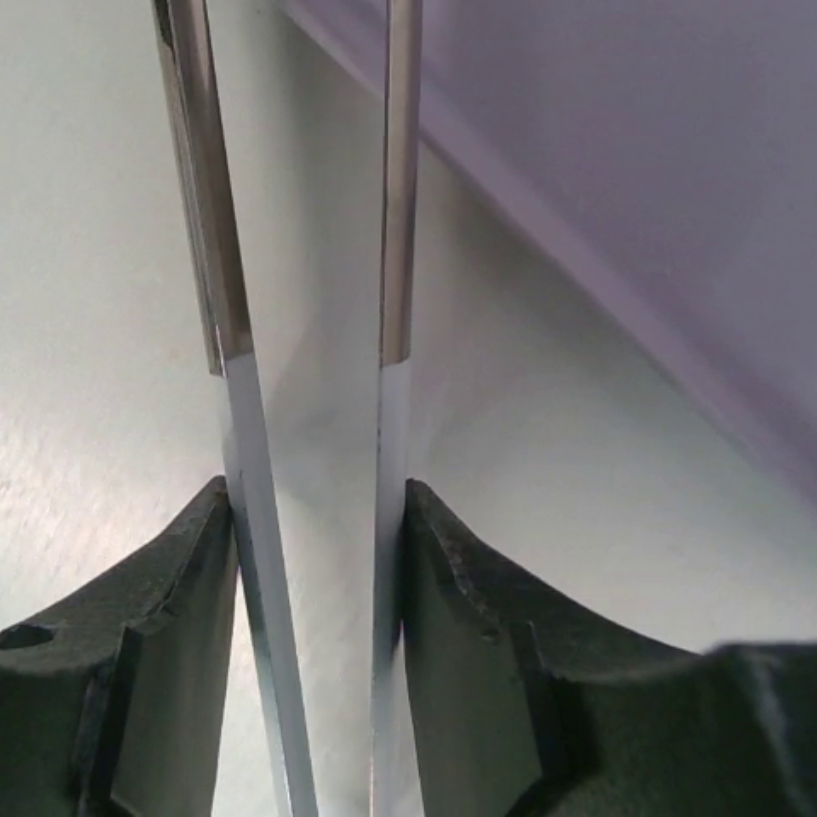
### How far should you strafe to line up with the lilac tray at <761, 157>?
Right by 8.4 cm

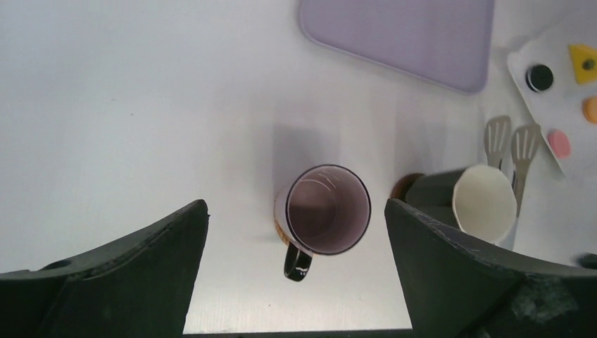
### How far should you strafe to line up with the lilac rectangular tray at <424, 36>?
Right by 19.1 cm

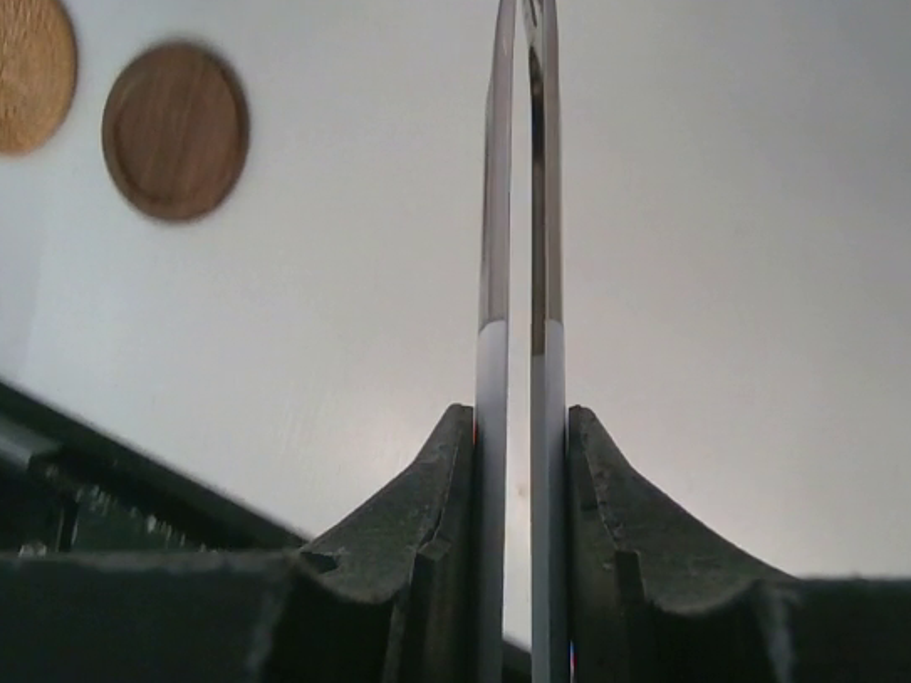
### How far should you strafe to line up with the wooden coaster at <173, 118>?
Left by 18.0 cm

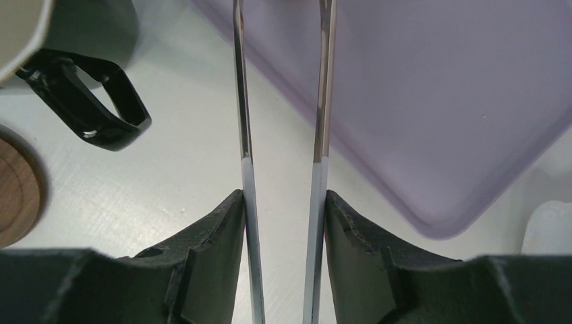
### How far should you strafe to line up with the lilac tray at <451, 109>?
Right by 13.3 cm

